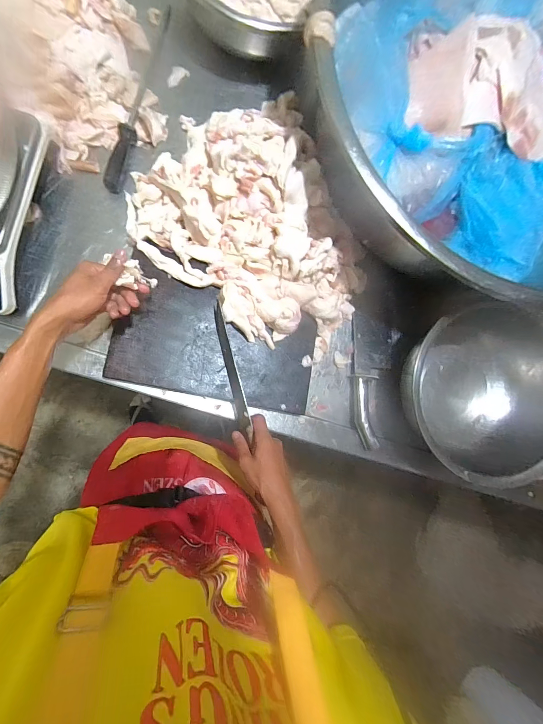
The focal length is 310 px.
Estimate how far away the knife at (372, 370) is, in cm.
64.3
